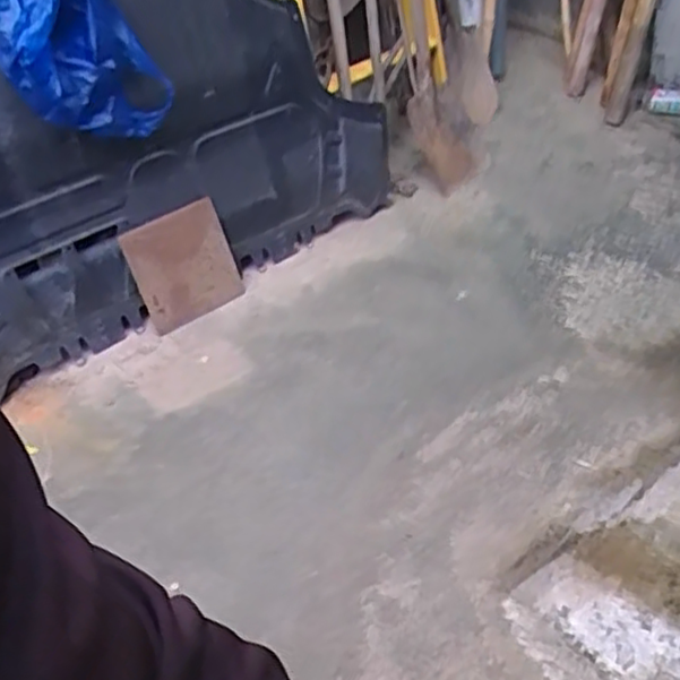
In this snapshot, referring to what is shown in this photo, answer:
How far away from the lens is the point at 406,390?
1446 millimetres

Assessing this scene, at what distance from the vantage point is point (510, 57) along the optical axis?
2.095 m

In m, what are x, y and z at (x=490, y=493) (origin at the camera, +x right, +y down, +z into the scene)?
(0.249, 0.255, 1.313)

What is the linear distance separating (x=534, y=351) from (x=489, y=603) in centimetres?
53.0

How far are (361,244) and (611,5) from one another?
75.4cm

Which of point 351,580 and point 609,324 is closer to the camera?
point 351,580

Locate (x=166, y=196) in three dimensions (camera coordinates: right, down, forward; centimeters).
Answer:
(-33.2, -27.5, 150.0)

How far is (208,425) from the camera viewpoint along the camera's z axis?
1383mm

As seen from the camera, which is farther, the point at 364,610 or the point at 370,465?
the point at 370,465

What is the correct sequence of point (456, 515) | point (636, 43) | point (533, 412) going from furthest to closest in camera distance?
1. point (636, 43)
2. point (533, 412)
3. point (456, 515)

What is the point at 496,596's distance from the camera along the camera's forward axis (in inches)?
45.70

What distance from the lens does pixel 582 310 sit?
5.264ft

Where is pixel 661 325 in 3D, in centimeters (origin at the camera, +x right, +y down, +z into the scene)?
(62.0, -2.8, 154.8)

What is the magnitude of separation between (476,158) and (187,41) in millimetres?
714

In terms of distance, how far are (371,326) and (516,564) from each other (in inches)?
21.08

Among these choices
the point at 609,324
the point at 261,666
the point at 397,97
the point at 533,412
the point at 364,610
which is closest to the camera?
the point at 261,666

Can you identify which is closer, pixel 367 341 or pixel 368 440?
pixel 368 440

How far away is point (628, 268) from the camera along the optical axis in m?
1.671

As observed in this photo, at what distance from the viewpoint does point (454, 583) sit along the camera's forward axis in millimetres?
1173

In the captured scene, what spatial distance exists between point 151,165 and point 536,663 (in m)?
1.069

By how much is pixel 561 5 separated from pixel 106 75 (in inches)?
46.85

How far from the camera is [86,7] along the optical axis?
4.249ft

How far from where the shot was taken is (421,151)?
188.2cm
